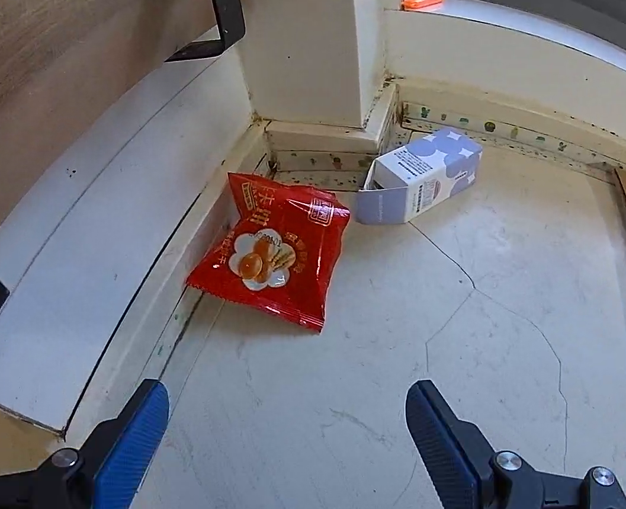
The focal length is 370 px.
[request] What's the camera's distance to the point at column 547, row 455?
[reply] 149 mm
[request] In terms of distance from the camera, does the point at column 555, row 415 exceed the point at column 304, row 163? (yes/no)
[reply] No
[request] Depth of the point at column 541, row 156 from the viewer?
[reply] 297 mm
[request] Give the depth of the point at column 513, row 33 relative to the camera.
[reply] 245 mm
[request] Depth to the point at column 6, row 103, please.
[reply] 73 mm
